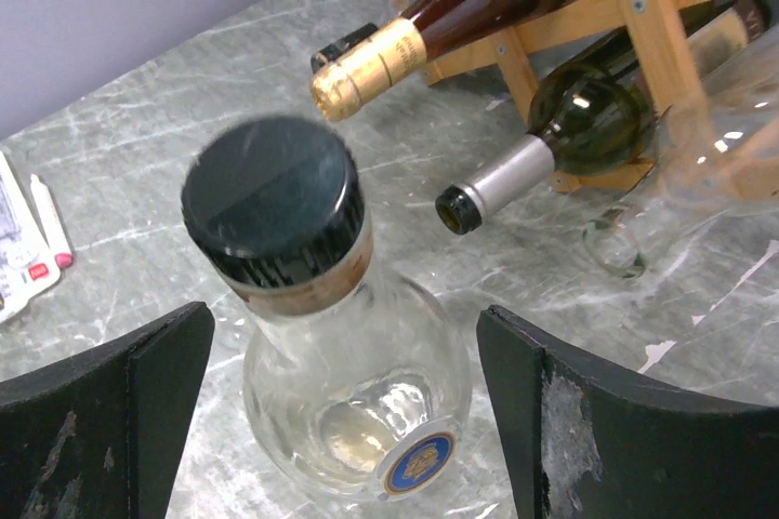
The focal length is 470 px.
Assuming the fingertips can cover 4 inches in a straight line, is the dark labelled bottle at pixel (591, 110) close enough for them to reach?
no
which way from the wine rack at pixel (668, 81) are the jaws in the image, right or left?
left
